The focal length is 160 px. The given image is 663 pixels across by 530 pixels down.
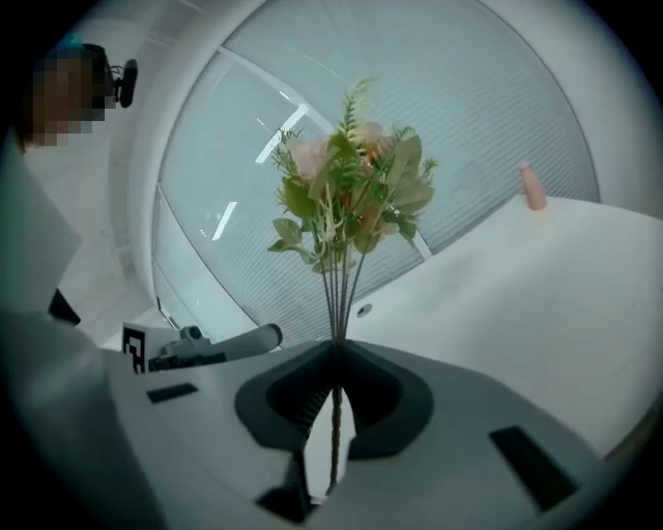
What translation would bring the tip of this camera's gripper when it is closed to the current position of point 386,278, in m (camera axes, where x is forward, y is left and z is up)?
(0.518, -0.227, -0.011)

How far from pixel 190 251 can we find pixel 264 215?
806mm

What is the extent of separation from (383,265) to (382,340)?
30.9cm

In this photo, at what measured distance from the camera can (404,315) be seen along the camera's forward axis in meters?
0.399

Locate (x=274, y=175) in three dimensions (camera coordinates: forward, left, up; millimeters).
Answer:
(576, 246, 365)

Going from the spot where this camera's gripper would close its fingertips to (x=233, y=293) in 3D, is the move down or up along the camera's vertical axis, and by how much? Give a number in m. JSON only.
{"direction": "down", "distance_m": 0.148}

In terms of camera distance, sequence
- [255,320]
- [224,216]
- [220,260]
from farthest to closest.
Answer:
1. [255,320]
2. [220,260]
3. [224,216]

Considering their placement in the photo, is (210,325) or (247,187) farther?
(210,325)

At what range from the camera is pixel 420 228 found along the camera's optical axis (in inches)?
19.90

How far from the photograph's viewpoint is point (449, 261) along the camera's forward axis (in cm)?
42.2

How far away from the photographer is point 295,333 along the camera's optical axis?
3.001 ft

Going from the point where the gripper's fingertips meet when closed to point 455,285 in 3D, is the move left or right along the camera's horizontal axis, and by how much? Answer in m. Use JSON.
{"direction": "right", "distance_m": 0.320}

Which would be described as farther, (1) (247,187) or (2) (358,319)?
(1) (247,187)

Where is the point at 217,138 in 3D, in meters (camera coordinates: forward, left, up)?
(0.556, 0.592, 0.637)

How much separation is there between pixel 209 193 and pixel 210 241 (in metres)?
0.292

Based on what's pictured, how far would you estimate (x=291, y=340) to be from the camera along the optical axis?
0.953 metres

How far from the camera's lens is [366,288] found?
0.668m

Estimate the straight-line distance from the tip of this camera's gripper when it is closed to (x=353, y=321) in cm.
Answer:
46.6

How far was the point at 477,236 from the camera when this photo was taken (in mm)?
388

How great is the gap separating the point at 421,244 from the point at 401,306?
0.241 metres

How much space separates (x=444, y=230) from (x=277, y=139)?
729mm

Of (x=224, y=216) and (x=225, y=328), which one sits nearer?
(x=224, y=216)

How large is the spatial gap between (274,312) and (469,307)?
920 millimetres

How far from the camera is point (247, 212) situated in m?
0.673

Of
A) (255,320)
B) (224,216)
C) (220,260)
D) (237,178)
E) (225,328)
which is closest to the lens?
(237,178)

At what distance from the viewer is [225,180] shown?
636mm

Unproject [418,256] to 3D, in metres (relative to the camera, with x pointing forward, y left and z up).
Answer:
(0.551, -0.319, 0.027)
